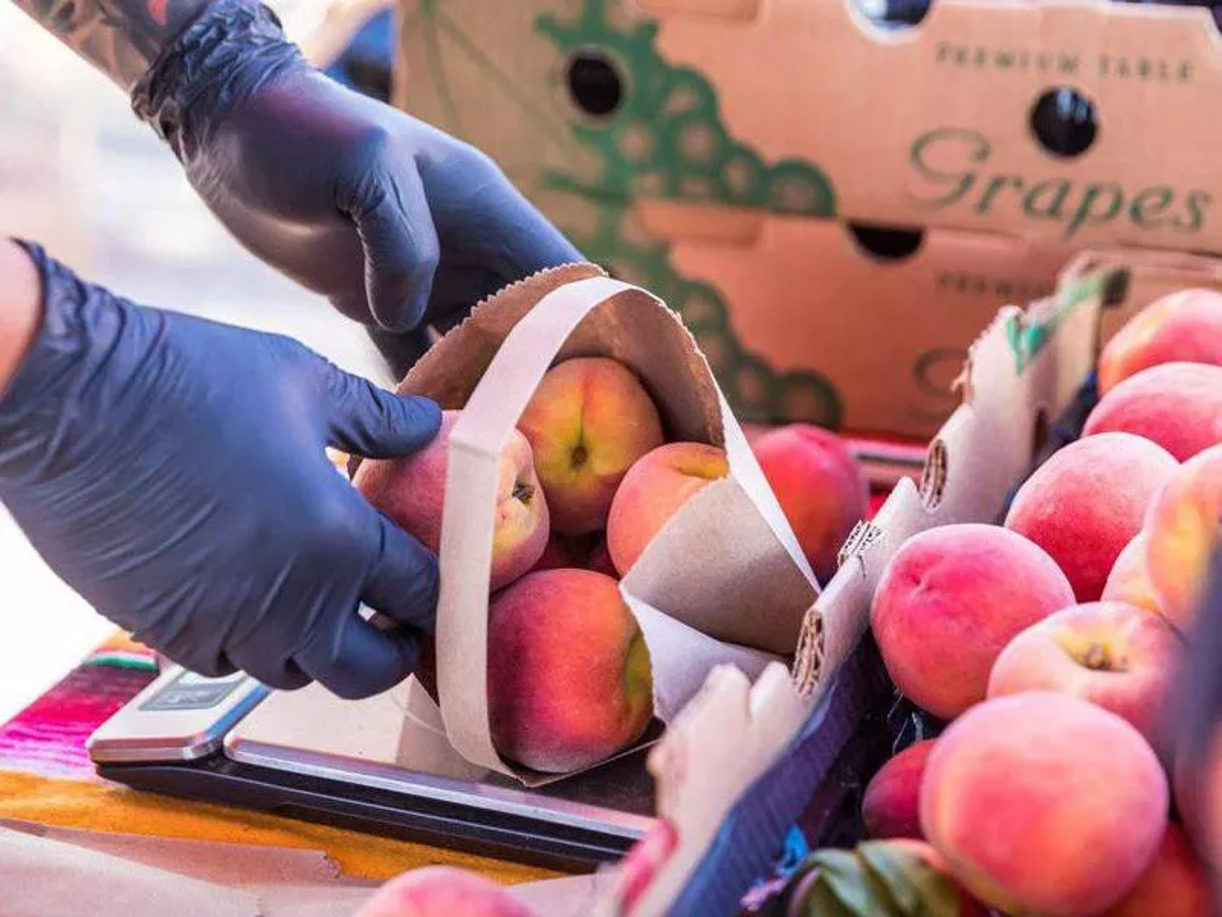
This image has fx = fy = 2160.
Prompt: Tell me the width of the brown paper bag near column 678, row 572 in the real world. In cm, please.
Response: 17.7 cm.

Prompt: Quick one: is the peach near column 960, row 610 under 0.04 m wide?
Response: Nope.

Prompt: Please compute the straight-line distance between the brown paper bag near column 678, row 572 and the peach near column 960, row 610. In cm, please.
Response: 11.3 cm.

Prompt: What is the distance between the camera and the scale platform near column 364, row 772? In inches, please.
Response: 36.1 in.

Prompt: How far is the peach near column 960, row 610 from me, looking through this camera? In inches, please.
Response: 32.6 in.

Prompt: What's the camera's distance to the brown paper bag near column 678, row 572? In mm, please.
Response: 864 mm.

